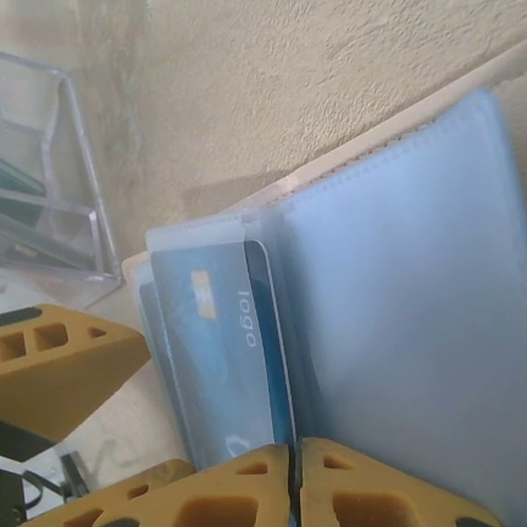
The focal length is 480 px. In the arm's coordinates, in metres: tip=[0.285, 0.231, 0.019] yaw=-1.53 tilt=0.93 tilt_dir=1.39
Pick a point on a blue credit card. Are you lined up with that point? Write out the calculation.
Blue credit card: pixel (227, 354)
Spot straight below the gripper: (338, 443)
Gap right in the image ≈ -0.020 m
Gap up in the image ≈ 0.017 m
Image right, in the arm's axes = (cos(yaw), sin(yaw)) = (cos(-1.53), sin(-1.53)) = (0.041, -0.999)
Image up, in the arm's axes = (-sin(yaw), cos(yaw)) = (0.999, 0.041)
Move = gap right × image right + gap up × image up = -0.020 × (0.041, -0.999) + 0.017 × (0.999, 0.041) = (0.016, 0.021) m
New position = tip + move = (0.285, 0.231) + (0.016, 0.021) = (0.301, 0.252) m
Distance to move = √(0.016² + 0.021²) = 0.026 m
Lined up (within 0.02 m)? 0.026 ≥ 0.02, so no
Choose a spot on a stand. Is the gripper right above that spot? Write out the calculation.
Stand: pixel (4, 182)
Spot straight below the gripper: (338, 443)
Gap right in the image ≈ -0.160 m
Gap up in the image ≈ 0.047 m
Image right, in the arm's axes = (cos(yaw), sin(yaw)) = (cos(-1.53), sin(-1.53)) = (0.041, -0.999)
Image up, in the arm's axes = (-sin(yaw), cos(yaw)) = (0.999, 0.041)
Move = gap right × image right + gap up × image up = -0.160 × (0.041, -0.999) + 0.047 × (0.999, 0.041) = (0.040, 0.162) m
New position = tip + move = (0.285, 0.231) + (0.040, 0.162) = (0.325, 0.393) m
Distance to move = √(0.040² + 0.162²) = 0.167 m
Lined up (within 0.02 m)? 0.167 ≥ 0.02, so no
